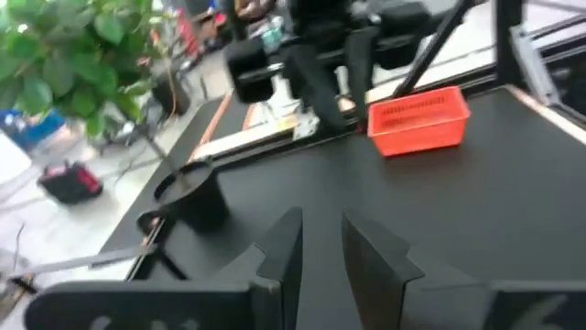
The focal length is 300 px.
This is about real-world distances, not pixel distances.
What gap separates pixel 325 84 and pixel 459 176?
29.7cm

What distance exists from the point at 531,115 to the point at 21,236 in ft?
14.385

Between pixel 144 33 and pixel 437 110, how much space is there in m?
0.503

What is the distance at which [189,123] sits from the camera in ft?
13.558

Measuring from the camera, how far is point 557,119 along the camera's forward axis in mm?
460

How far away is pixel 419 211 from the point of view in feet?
1.378

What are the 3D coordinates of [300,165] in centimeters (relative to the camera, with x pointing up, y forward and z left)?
(0.5, 62.7, -1.1)

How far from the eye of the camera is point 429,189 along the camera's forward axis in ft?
1.457

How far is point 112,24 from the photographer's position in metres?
0.347

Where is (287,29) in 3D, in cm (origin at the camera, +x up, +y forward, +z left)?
(13.1, 28.0, 0.7)

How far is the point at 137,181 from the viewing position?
3231 mm

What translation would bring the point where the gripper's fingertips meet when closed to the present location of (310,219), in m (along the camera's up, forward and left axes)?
(-0.065, 0.377, -0.015)

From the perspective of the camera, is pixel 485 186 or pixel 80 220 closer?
pixel 485 186

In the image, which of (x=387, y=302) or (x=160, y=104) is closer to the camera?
(x=387, y=302)

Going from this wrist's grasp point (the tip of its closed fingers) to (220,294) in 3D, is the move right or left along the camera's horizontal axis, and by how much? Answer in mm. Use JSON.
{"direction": "left", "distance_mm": 19}

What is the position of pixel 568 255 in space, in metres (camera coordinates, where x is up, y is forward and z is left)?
(-0.091, 0.307, -0.285)

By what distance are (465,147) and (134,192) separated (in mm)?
3235

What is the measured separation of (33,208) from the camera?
373.5cm

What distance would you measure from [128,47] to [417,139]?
17.86 inches

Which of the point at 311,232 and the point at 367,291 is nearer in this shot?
the point at 367,291

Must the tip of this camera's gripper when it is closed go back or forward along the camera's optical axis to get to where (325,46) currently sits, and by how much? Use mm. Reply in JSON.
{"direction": "forward", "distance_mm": 160}

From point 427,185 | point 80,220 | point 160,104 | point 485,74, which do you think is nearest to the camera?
point 427,185

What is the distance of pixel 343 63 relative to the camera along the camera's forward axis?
0.275 m

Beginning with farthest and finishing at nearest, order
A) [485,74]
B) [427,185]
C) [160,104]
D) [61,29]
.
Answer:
1. [160,104]
2. [485,74]
3. [427,185]
4. [61,29]

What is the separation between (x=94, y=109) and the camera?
36.4cm

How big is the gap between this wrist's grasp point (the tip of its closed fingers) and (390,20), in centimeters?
22.2

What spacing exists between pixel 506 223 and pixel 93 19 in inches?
21.71
